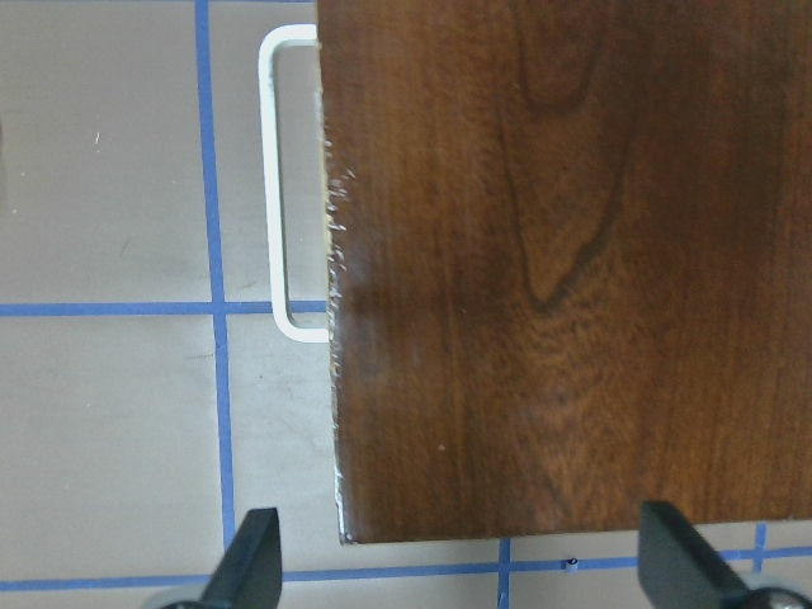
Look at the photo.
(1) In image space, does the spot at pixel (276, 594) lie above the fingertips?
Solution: No.
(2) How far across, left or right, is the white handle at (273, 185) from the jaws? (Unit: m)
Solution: Approximately 0.122 m to the left.
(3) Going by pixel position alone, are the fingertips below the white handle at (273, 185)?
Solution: Yes.
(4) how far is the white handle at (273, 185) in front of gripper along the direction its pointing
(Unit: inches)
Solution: I'd say 12.5 in.
